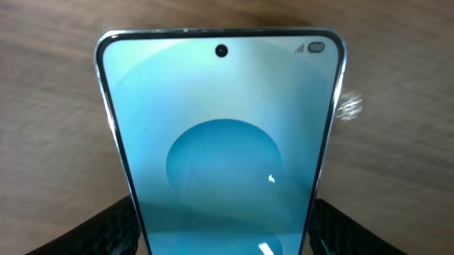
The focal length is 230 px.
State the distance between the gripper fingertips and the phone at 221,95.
5.3cm

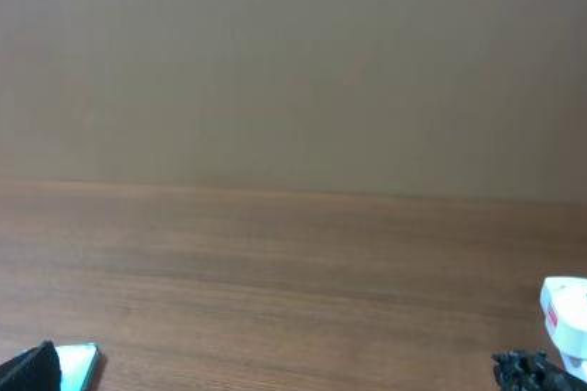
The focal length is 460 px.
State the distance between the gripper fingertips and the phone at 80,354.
31.5cm

